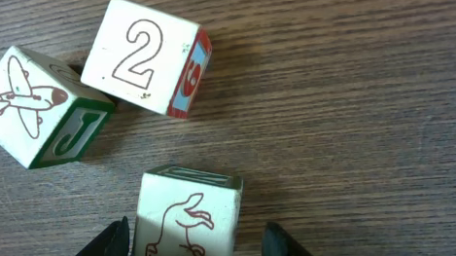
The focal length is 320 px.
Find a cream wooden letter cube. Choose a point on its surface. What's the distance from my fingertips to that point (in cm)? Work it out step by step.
Where the fingertips would meet: at (194, 237), depth ≈ 9.5 cm
Cream wooden letter cube: at (191, 199), depth ≈ 8.9 cm
Forward = object depth - fingertip depth = 8.9 - 9.5 = -0.6 cm
Right of the fingertips ≈ -0.1 cm
Down from the fingertips ≈ -1.3 cm
Total distance = √(forward² + right² + down²) = √((-0.6)² + (-0.1)² + (-1.3)²) = 1.4 cm
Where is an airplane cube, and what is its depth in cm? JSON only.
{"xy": [37, 110], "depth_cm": 10.0}
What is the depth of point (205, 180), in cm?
9.8
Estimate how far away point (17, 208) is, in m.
0.133
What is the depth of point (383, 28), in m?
0.112
